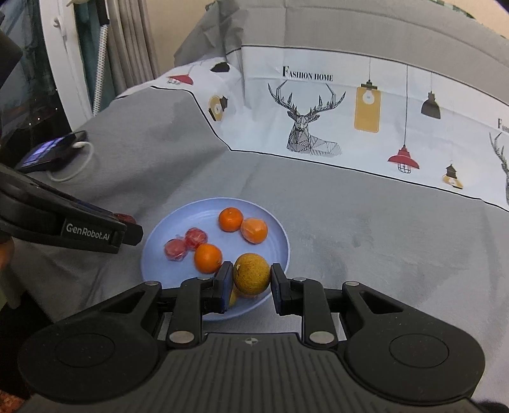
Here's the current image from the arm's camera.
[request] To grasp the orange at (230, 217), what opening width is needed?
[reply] about 3.5 cm
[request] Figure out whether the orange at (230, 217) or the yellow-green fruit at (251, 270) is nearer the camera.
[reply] the yellow-green fruit
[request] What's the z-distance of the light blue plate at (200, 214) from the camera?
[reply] about 37.0 cm
